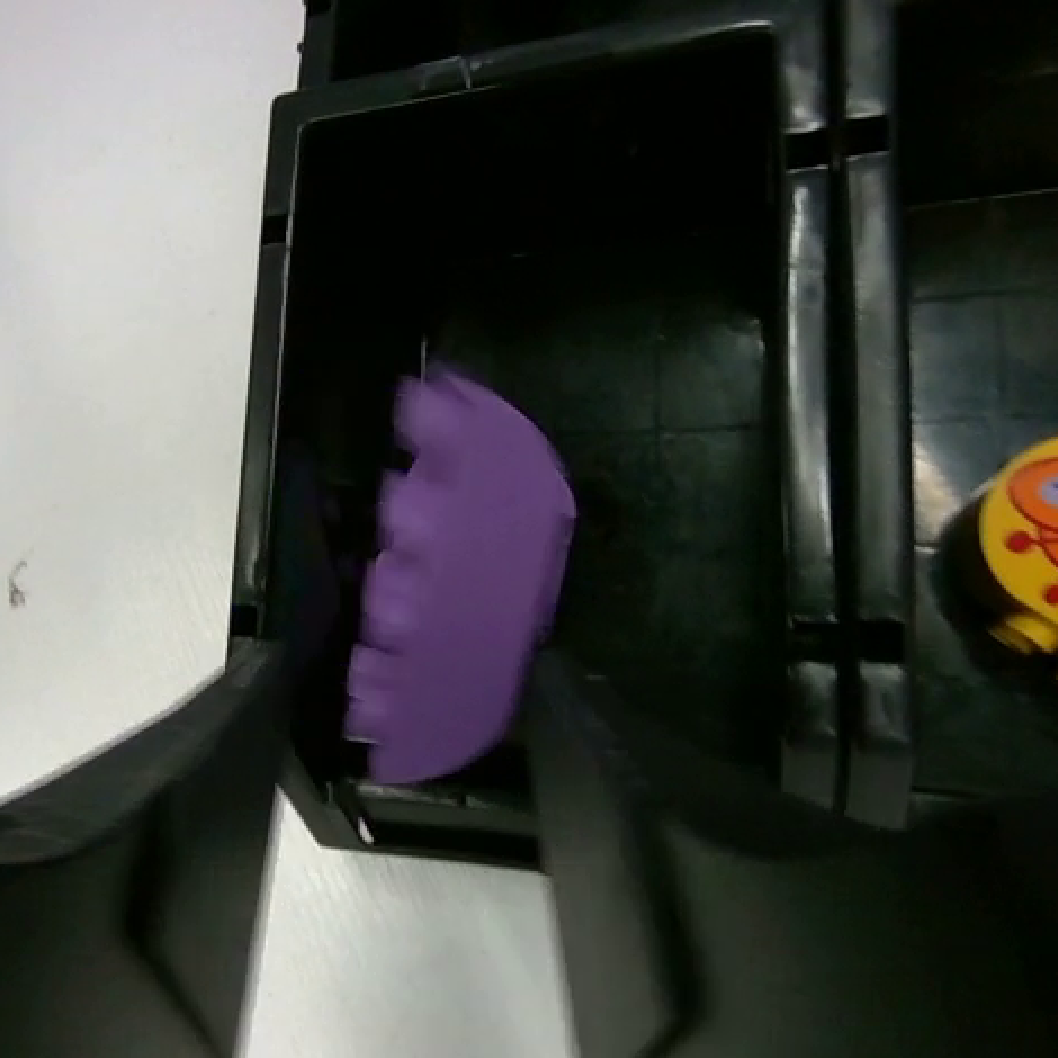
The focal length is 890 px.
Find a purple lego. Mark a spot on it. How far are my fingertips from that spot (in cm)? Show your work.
Where the fingertips would meet: pixel (404, 661), depth ~ 14.9 cm
Purple lego: pixel (464, 579), depth ~ 14.3 cm
Ahead = object depth - fingertip depth = 14.3 - 14.9 = -0.6 cm
Right of the fingertips ~ 1.0 cm
Down from the fingertips ~ -1.4 cm
Total distance = sqrt(ahead**2 + right**2 + down**2) = sqrt((-0.6)**2 + 1.0**2 + (-1.4)**2) = 1.8 cm
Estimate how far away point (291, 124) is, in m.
0.204
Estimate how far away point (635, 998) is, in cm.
7.8
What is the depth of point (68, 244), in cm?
34.5
